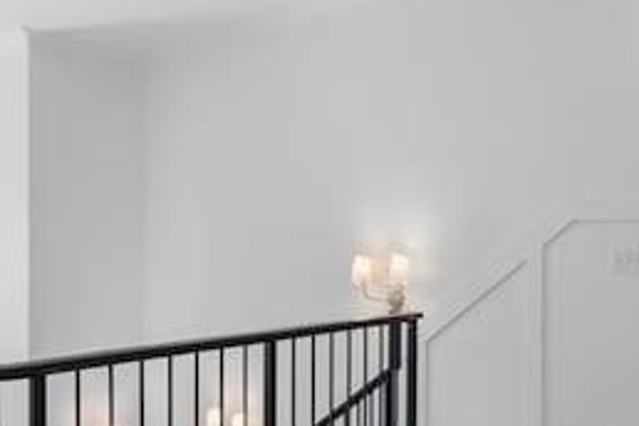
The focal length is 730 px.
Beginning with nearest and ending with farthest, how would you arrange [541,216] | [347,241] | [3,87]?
[541,216]
[347,241]
[3,87]

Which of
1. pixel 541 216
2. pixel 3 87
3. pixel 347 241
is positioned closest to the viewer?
pixel 541 216

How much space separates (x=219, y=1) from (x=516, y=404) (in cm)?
336

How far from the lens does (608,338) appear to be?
12.5ft

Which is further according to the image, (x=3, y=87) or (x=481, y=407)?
(x=3, y=87)

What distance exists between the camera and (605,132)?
3884 mm

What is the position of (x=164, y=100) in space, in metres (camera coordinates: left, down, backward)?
(1.42, -1.02, -6.59)

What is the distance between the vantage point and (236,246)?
234 inches

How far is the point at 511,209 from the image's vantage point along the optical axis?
14.0 ft

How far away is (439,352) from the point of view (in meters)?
4.56

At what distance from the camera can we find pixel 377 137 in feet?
16.4

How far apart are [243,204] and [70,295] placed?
1742 millimetres

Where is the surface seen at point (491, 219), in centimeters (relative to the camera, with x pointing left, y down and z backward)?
(-101, 4, -434)

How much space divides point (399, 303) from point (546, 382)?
974 millimetres

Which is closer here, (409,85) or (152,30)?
(409,85)

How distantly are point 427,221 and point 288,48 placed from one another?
6.13 ft

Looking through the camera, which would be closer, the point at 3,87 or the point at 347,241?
the point at 347,241

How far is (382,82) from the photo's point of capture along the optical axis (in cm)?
498

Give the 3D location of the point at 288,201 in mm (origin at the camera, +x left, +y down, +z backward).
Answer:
(246, -80, -5578)

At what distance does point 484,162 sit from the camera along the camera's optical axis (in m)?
4.40

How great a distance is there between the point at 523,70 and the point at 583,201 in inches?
33.4

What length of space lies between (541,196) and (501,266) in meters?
0.46

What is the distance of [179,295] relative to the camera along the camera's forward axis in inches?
251
